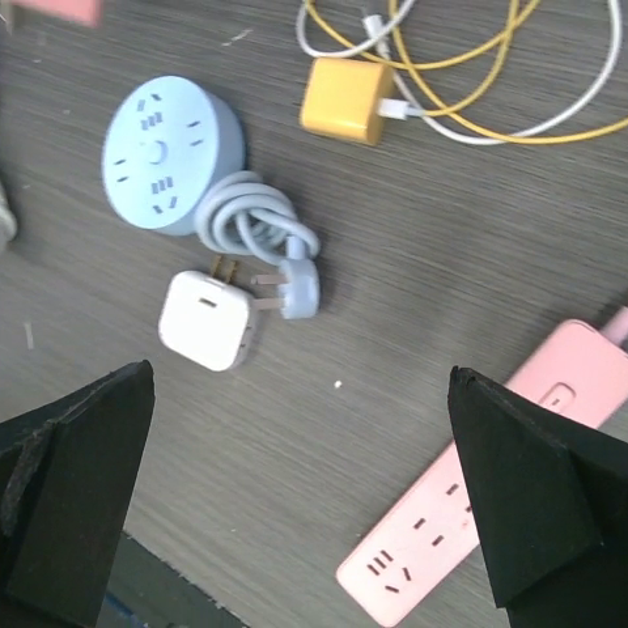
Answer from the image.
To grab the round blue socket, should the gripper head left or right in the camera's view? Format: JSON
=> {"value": "left"}
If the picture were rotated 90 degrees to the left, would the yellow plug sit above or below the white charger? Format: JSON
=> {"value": "above"}
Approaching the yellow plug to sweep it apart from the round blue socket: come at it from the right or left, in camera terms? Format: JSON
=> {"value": "left"}
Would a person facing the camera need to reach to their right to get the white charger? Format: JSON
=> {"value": "yes"}
